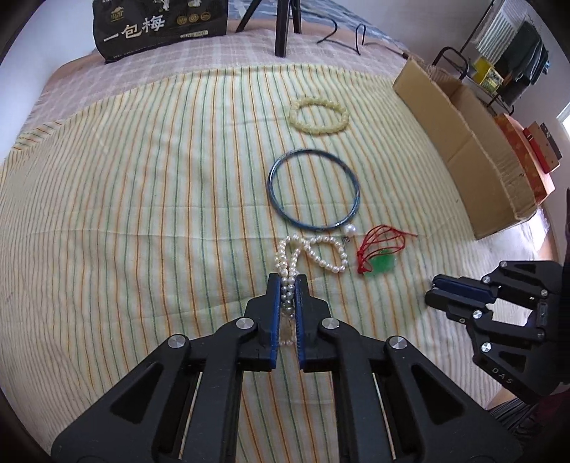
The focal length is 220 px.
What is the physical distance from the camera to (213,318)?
4.45 inches

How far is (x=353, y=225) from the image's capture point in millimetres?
150

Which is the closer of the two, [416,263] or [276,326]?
[276,326]

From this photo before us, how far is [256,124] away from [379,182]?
0.115 meters

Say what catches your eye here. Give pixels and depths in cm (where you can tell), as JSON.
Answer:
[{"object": "pearl strand", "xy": [313, 249]}, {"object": "single big pearl", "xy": [350, 231], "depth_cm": 14.4}, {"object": "striped cloth", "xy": [142, 199], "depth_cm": 12.9}, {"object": "blue bangle", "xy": [312, 188]}]

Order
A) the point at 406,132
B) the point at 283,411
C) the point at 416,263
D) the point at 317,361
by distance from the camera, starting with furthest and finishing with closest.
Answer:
the point at 406,132, the point at 416,263, the point at 283,411, the point at 317,361

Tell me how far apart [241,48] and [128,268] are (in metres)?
0.308

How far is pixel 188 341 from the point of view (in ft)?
0.215

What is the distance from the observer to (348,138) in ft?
0.607

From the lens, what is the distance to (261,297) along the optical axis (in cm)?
9.6

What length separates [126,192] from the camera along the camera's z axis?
0.422 ft

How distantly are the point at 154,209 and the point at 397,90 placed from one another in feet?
1.079

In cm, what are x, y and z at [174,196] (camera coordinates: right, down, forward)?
(-7.6, -2.0, 13.6)

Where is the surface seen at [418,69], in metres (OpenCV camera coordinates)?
(0.168, -0.196, 0.187)

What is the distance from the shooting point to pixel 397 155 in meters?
0.189

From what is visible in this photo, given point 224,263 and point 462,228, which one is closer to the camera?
point 224,263

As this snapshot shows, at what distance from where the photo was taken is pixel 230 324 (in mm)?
77

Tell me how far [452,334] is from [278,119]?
24.7cm
